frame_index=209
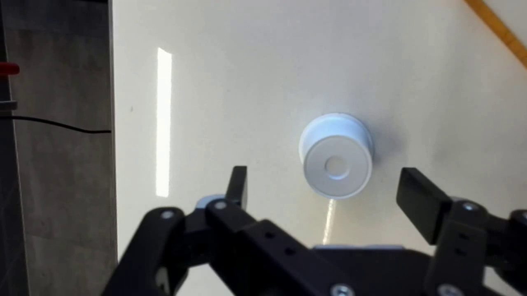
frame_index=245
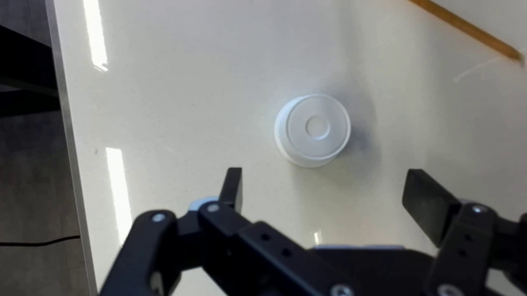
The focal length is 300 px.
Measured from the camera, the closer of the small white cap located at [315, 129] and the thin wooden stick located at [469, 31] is the small white cap.
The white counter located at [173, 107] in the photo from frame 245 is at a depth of 21.9 cm.
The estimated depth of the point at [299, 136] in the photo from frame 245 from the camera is 17.1 cm.
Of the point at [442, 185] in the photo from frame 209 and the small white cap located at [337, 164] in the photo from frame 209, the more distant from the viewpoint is the point at [442, 185] in the photo from frame 209.
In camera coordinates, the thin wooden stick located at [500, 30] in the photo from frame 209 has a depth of 17.7 cm.
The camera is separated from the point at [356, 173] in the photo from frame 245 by 21.7 cm.
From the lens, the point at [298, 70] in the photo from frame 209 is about 20.3 cm away.
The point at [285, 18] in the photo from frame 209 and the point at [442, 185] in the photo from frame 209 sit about 15.4 cm from each other.
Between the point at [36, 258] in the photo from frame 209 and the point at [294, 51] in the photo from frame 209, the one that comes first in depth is the point at [294, 51] in the photo from frame 209.
